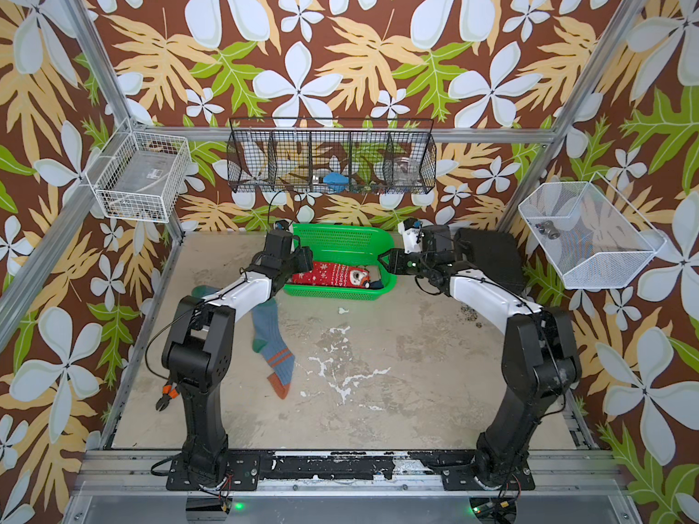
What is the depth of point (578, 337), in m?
0.89
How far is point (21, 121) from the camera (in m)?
0.61
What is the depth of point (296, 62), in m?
0.81
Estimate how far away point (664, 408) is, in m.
0.65
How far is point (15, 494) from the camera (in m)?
0.59
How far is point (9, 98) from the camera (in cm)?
58.8
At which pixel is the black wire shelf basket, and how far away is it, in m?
(272, 155), 0.988 m
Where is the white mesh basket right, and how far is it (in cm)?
(592, 237), 83.1 cm
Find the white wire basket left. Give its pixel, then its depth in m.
(137, 177), 0.862 m
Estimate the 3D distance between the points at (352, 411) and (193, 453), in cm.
38.1
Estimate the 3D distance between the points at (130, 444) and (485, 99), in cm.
124.4
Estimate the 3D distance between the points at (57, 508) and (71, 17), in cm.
103.3
